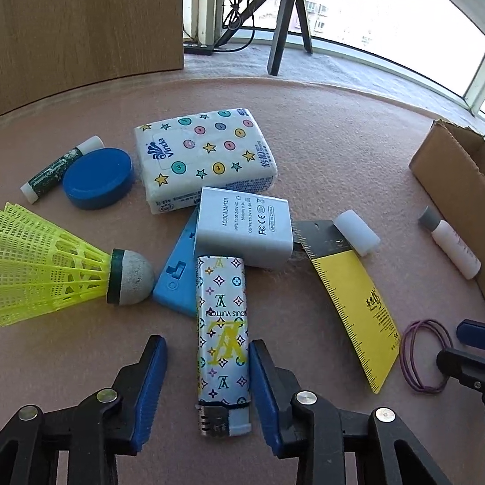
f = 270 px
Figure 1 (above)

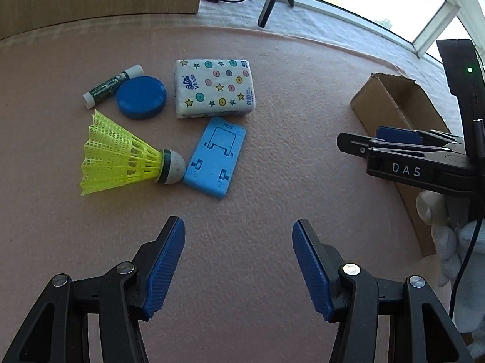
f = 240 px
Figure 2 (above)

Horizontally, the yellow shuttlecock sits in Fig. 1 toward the left.
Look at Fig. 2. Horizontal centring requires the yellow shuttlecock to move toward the right.
